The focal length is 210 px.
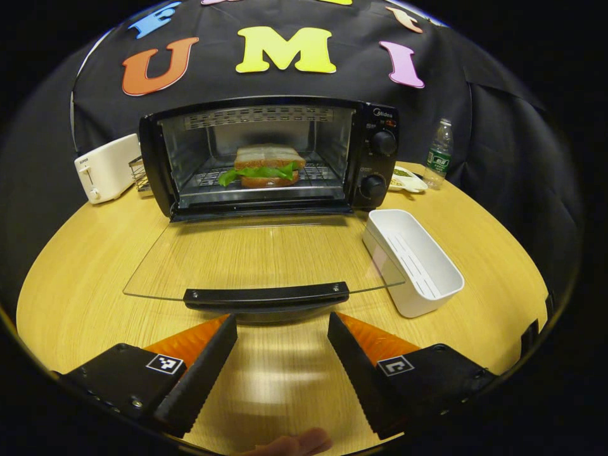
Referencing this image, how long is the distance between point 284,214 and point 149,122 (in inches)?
9.19

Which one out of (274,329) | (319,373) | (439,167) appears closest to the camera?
(319,373)

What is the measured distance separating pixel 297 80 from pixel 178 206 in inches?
21.59

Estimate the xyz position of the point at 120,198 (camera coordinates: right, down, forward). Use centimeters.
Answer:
(-43.9, -8.6, 33.0)

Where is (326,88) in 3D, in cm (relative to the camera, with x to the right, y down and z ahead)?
(8.2, -49.3, 48.8)

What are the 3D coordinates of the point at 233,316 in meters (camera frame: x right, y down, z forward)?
(-0.052, 0.076, 0.131)

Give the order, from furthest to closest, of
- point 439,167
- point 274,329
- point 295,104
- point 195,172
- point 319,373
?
point 439,167 > point 195,172 > point 295,104 > point 274,329 > point 319,373

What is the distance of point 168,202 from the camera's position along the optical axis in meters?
0.24

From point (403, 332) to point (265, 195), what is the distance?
25.0cm

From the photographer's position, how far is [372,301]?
179 millimetres

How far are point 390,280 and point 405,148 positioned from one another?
0.69 meters

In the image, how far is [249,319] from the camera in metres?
0.14

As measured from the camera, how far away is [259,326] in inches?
6.13

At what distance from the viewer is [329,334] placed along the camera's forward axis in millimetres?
136

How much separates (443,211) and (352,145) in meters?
0.26

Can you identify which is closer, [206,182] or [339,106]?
[339,106]

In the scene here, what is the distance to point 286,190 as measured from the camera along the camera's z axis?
0.27 meters

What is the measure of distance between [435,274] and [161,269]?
1.045 ft

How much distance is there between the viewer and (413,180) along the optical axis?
41.2 cm

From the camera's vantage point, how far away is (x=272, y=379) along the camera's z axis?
0.370 ft

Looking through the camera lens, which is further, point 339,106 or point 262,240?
point 262,240

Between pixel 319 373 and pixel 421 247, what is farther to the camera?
pixel 421 247

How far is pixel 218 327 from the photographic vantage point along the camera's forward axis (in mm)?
111
